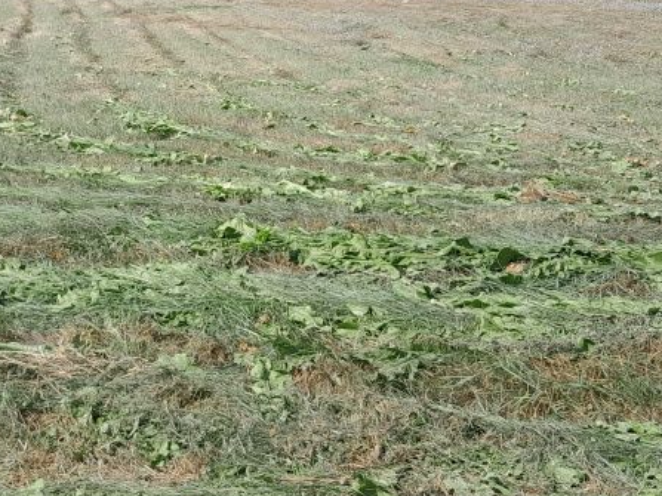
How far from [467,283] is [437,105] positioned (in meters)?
10.4

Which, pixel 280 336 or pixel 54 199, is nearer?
pixel 280 336

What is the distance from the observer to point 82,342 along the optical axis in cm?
580

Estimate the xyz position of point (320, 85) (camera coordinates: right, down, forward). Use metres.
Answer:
(-0.21, -3.20, 19.48)

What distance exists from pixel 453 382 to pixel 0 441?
8.08 ft

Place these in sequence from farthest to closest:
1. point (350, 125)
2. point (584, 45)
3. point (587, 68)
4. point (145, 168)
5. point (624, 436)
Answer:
point (584, 45)
point (587, 68)
point (350, 125)
point (145, 168)
point (624, 436)

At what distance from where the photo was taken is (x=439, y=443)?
5071 millimetres

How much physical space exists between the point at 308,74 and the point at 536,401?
16.2 metres

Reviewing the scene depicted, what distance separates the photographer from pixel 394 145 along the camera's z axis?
13.2 meters

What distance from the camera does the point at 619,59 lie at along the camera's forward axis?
2707 cm

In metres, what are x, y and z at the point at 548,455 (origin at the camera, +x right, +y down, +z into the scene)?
(1.03, 0.99, 5.06)

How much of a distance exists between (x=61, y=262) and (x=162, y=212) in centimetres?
151

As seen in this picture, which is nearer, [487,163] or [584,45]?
[487,163]

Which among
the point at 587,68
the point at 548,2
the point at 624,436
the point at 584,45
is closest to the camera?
the point at 624,436

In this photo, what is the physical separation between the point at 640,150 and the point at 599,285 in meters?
6.91

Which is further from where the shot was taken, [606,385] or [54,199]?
[54,199]

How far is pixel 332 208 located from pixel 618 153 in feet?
18.6

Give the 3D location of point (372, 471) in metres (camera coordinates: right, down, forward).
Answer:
(0.18, 1.03, 4.76)

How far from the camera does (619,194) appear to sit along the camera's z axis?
34.8 ft

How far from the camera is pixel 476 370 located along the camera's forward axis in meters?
5.81

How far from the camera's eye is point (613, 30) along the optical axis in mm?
34413

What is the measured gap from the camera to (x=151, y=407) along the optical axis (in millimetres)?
5089

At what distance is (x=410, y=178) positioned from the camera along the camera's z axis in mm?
11147
